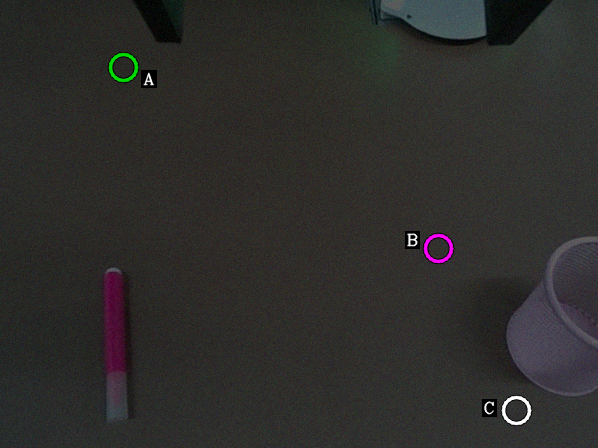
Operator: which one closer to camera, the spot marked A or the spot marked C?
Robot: the spot marked C
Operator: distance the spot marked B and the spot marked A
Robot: 0.431 m
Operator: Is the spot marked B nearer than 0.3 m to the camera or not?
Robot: no
